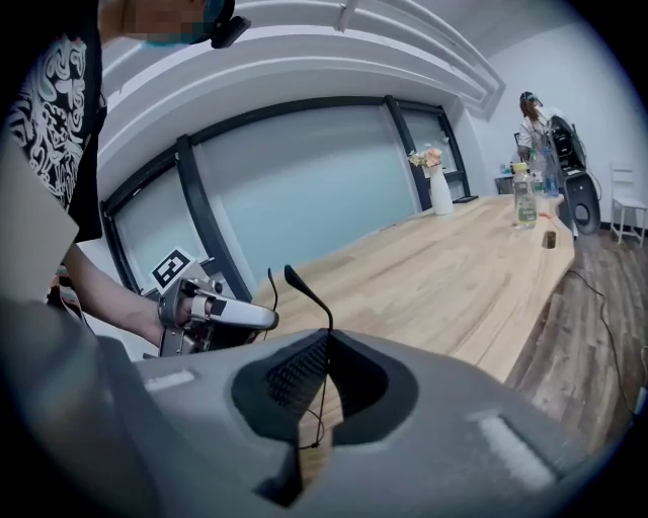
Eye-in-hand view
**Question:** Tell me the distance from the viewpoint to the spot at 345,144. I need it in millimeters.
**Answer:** 1063

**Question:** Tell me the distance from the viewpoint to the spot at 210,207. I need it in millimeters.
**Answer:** 851

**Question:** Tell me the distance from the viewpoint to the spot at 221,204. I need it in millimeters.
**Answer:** 894

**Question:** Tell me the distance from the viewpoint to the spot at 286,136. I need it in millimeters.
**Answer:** 933

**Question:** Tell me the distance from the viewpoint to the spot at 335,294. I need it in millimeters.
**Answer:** 346

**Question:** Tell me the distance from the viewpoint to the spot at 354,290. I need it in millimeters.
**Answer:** 332

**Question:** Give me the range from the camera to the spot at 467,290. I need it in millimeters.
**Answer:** 192

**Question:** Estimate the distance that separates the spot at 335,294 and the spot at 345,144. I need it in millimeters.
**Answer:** 1208

